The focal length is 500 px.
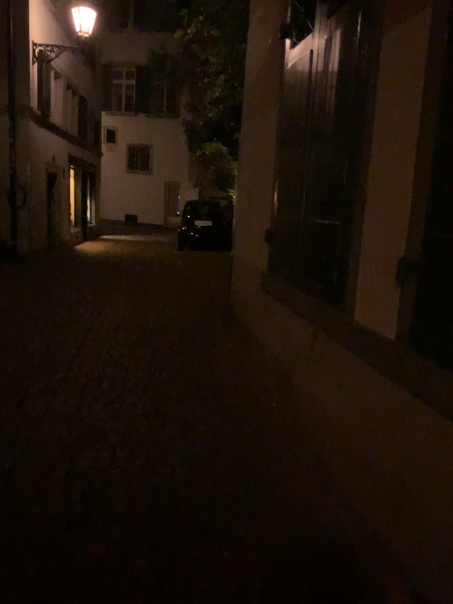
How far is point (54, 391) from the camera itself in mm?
3775

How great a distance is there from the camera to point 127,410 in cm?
350

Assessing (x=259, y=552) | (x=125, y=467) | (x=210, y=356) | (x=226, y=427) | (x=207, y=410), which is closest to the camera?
(x=259, y=552)

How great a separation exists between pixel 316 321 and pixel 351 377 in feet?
1.75

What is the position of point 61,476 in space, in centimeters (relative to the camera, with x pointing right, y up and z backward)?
(-87, -96, -264)

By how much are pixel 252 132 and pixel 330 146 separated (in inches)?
61.8

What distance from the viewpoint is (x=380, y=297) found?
2.33 m

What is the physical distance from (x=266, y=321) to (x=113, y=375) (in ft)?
4.48

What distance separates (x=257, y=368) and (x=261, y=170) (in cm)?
171

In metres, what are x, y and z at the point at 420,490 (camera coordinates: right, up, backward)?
(0.74, -0.75, -1.91)

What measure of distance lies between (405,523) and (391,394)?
0.51 m

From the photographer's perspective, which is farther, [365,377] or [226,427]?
[226,427]

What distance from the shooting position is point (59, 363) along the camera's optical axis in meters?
4.39

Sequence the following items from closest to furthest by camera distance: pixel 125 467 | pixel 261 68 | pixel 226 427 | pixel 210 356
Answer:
pixel 125 467 → pixel 226 427 → pixel 261 68 → pixel 210 356

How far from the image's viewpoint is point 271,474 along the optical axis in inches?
108

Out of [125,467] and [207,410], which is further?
[207,410]

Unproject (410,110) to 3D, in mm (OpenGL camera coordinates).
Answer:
(766, 764, -2078)

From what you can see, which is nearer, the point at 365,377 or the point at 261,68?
the point at 365,377

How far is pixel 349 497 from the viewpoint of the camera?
251 centimetres

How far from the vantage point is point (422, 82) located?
1953 mm

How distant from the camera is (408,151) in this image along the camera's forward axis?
211cm

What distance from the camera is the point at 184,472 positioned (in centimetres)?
273

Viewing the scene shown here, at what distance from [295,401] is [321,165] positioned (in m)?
1.59
